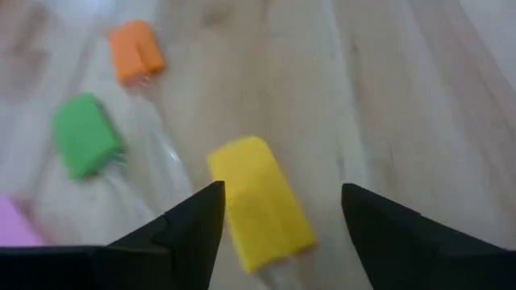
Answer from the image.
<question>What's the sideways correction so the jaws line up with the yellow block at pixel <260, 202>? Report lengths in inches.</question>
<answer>Left 0.4 inches</answer>
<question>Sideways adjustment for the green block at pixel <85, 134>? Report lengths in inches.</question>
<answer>Left 4.4 inches</answer>
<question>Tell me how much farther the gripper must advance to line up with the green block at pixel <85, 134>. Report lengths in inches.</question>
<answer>1.9 inches</answer>
